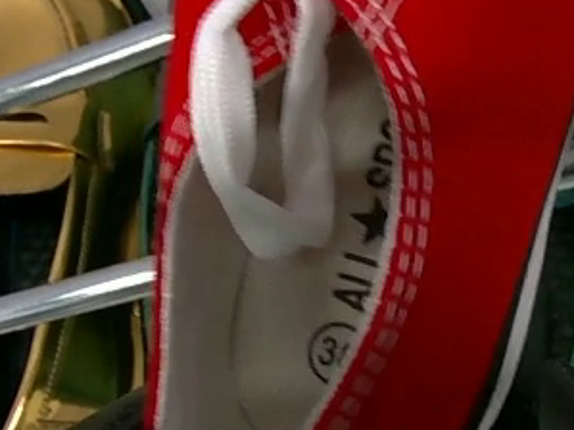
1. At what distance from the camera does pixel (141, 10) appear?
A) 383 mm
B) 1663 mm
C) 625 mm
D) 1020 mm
A
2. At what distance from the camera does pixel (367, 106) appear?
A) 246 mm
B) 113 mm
B
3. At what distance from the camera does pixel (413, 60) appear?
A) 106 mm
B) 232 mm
A
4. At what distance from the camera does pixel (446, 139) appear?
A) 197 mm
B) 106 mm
B
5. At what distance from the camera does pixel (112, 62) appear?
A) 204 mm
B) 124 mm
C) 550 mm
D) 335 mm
A
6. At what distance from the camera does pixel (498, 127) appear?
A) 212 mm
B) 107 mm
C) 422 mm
B
